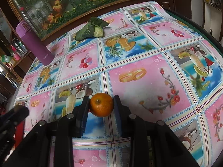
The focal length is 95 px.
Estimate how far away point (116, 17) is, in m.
0.354
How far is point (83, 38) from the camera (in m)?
0.360
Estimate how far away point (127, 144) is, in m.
0.103
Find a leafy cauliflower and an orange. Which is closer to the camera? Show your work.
Leafy cauliflower: at (92, 30), depth: about 30.6 cm
Orange: at (101, 104), depth: about 10.4 cm
Compare the depths: 10.4 < 30.6
Closer: orange
